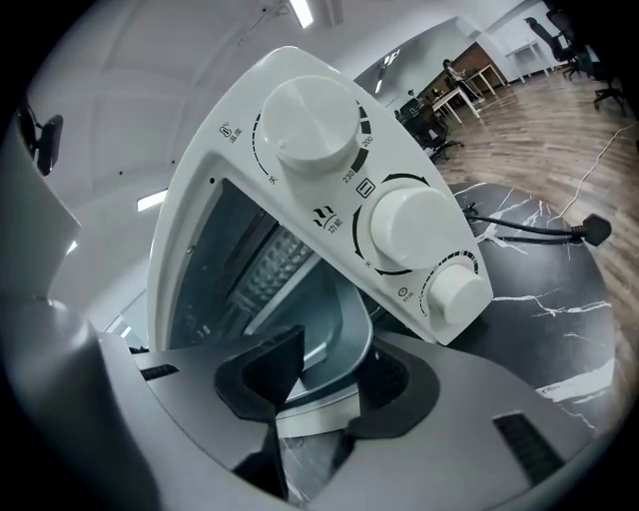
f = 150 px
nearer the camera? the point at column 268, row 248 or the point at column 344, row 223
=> point at column 344, row 223
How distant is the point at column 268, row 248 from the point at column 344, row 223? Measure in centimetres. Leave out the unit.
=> 29.4
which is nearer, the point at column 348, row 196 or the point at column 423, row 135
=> point at column 348, row 196
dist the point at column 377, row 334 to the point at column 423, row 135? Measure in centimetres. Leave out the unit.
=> 285.8
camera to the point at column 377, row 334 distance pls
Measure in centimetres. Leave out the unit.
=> 7.9
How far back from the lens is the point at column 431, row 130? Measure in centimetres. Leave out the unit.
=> 156.8
